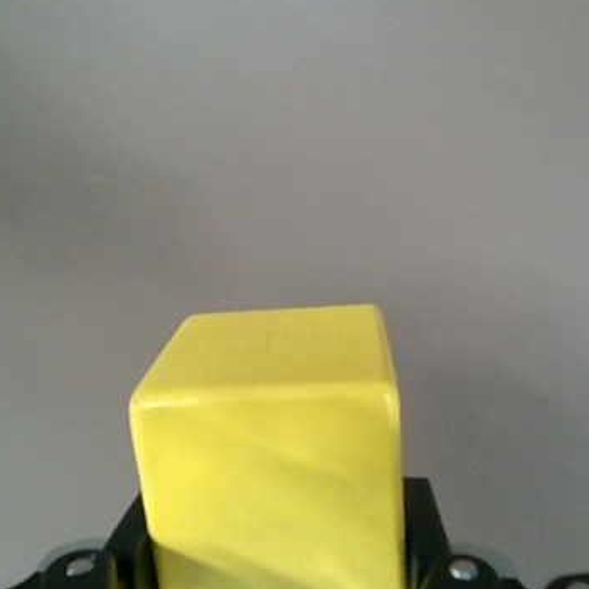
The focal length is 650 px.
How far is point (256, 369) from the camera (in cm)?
12.7
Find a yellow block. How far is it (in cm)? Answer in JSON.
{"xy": [268, 411], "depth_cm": 11.7}
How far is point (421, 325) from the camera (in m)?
0.320
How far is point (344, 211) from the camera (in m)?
0.311
